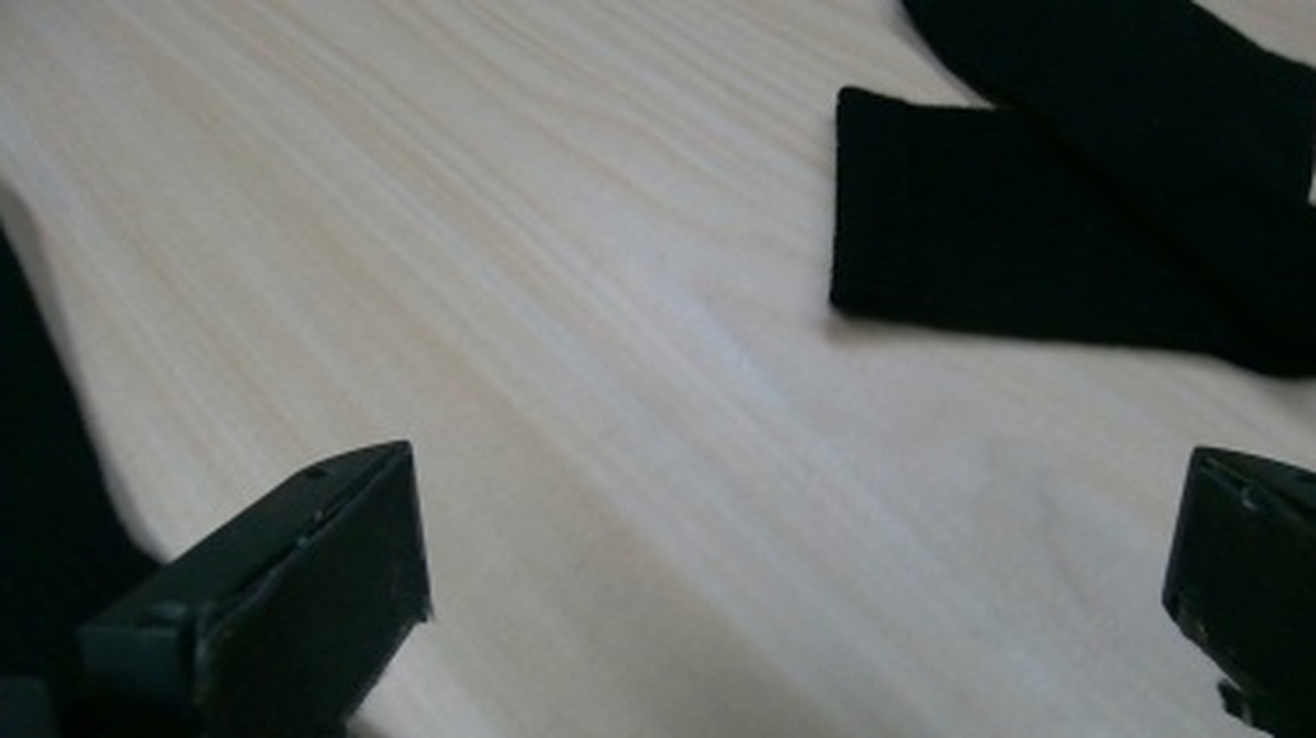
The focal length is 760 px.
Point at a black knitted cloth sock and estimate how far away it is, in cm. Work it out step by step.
Position in the image: (1093, 215)
Edge pixels: (841, 170), (1306, 192)
Size in pixels = √((1306 − 841)² + (192 − 170)²) = 466 px
True size ≈ 12.2 cm
Distance = focal length × true size ÷ size in pixels = 760 × 12.2 ÷ 466 = 19.9 cm
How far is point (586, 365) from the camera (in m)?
0.18
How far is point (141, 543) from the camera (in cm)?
16.1
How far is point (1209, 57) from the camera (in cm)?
22.2
